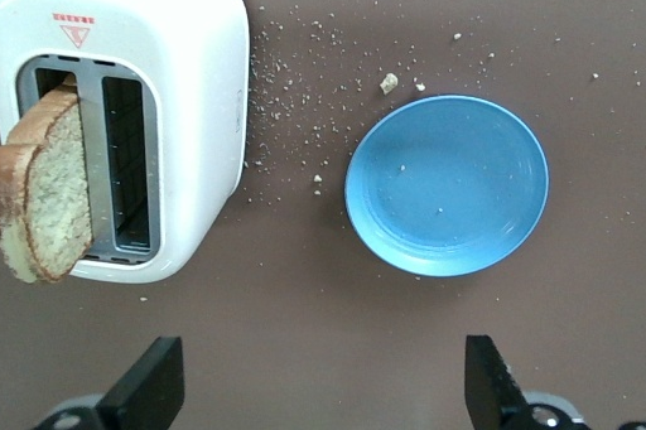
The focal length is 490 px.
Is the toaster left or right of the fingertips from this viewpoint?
left
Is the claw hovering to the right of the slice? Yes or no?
yes
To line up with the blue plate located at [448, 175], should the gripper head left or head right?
right
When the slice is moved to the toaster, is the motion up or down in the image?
up
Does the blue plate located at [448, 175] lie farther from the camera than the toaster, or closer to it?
farther
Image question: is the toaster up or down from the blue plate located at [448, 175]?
up
